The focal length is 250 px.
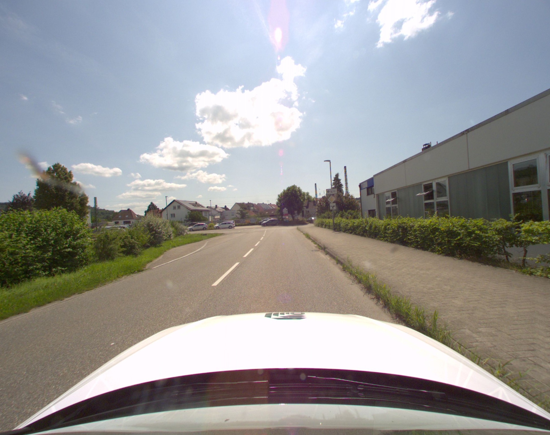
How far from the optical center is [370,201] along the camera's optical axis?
30889mm

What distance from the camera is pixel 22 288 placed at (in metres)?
7.18

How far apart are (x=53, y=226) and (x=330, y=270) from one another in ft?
33.8

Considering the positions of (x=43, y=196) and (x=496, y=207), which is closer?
(x=496, y=207)

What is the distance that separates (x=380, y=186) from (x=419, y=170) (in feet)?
18.3

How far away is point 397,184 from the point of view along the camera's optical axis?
15590mm

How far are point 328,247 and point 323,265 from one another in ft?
10.7

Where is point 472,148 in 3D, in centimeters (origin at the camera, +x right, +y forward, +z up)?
(754, 916, 258)

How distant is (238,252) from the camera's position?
40.7ft

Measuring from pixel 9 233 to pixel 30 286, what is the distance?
2.17 meters

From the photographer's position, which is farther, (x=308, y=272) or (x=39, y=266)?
(x=39, y=266)

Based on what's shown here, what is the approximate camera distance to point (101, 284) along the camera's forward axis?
7635mm

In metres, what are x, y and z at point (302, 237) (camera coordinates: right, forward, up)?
(2.25, 19.47, -1.57)

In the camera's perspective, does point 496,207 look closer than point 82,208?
Yes

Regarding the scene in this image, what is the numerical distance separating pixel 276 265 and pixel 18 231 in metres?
8.61

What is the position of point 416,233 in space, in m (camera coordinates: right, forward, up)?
(5.08, 8.67, -0.57)

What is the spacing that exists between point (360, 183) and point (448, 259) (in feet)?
97.1

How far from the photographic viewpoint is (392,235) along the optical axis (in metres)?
10.5

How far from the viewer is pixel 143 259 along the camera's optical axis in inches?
481

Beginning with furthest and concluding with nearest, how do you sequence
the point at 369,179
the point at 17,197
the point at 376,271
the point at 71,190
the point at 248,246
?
the point at 17,197, the point at 71,190, the point at 369,179, the point at 248,246, the point at 376,271

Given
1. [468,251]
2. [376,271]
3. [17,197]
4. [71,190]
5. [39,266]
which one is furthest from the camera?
[17,197]

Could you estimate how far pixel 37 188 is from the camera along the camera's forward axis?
35428 mm

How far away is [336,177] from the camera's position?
41732mm
